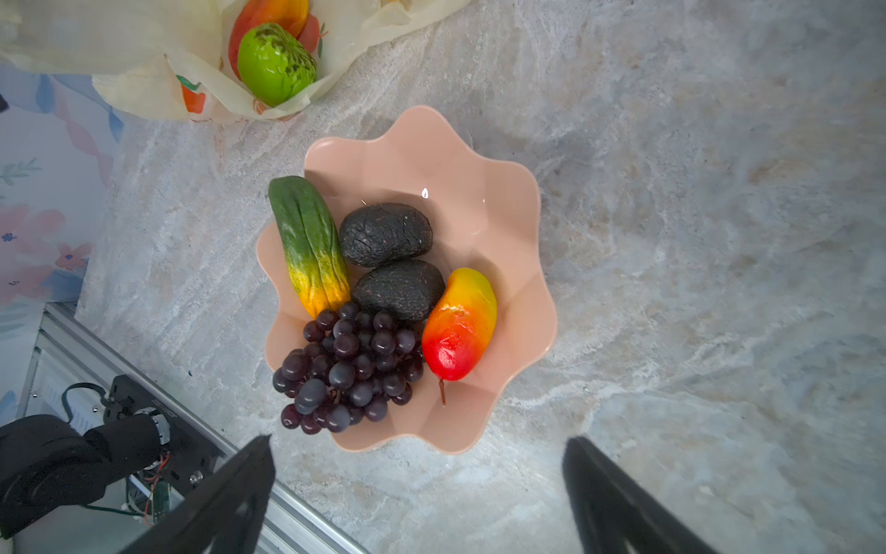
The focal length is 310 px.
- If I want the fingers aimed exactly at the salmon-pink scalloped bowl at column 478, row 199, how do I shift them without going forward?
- Right: 4.3 centimetres, up: 2.7 centimetres.
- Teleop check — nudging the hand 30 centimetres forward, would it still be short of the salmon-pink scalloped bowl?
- No.
